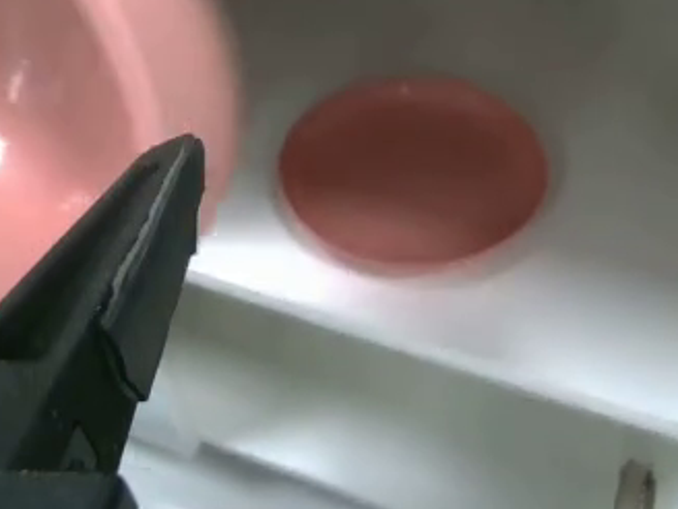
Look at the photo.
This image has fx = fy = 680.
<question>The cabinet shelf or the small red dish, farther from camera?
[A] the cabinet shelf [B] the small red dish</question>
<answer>B</answer>
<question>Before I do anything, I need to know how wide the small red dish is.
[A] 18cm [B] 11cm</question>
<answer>A</answer>
